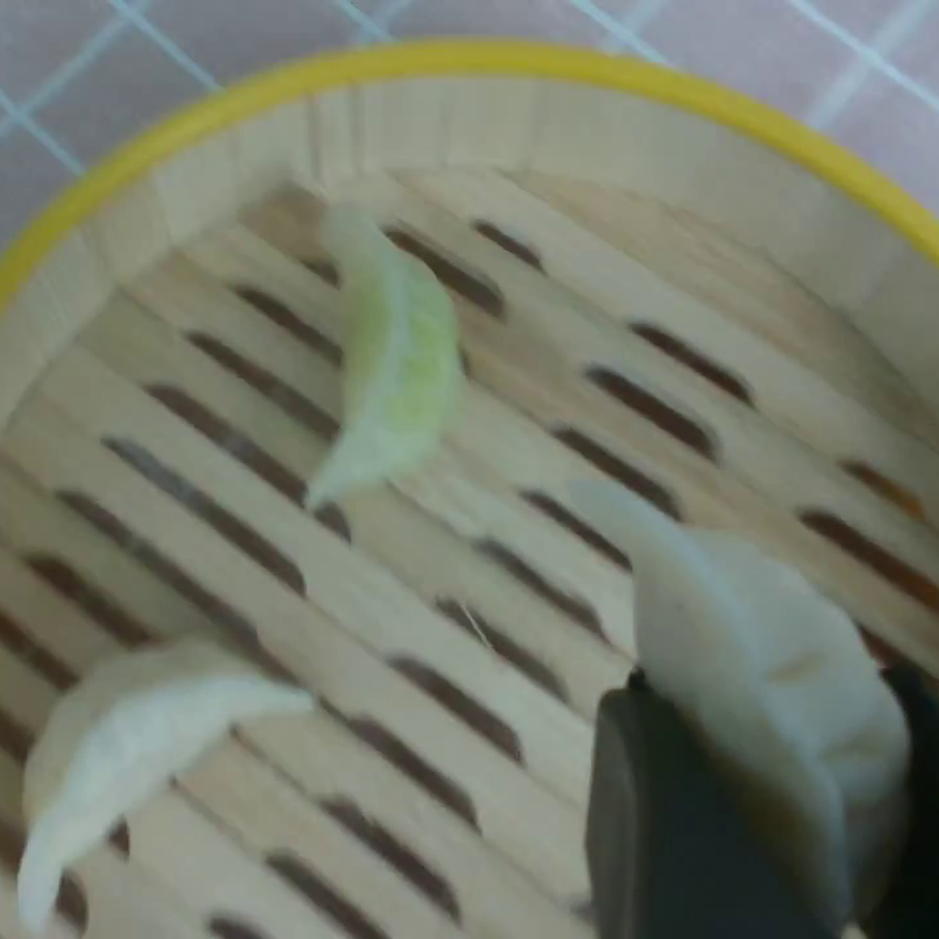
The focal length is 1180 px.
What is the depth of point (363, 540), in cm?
23.5
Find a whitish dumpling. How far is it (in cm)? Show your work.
Pixel: (750, 643)
Opposite edges: (689, 720), (840, 610)
Span in pixels = √((840 − 689)² + (720 − 610)²) = 187 px
Actual span ≈ 1.6 cm
Distance = focal length × actual span / span in pixels = 1180 × 1.6 / 187 = 10.1 cm
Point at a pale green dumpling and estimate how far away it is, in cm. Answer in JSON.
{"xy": [402, 369], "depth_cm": 22.7}
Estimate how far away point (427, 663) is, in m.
0.228
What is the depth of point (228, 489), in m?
0.240
